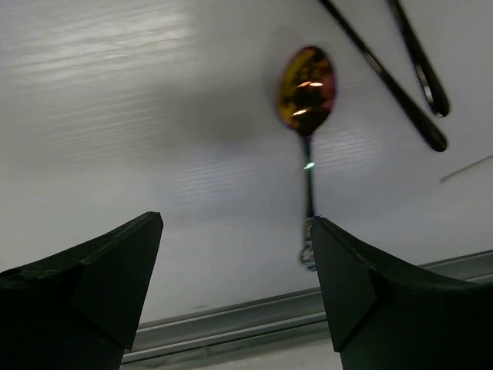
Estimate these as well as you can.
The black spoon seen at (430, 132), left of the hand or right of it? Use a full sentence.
The side of the gripper that the black spoon seen at (430, 132) is on is the right.
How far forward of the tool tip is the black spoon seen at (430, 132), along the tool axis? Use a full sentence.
The axial distance from the jaws to the black spoon seen at (430, 132) is 71 mm.
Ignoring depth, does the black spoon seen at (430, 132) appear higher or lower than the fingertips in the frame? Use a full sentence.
In the frame, the black spoon seen at (430, 132) appears higher than the fingertips.
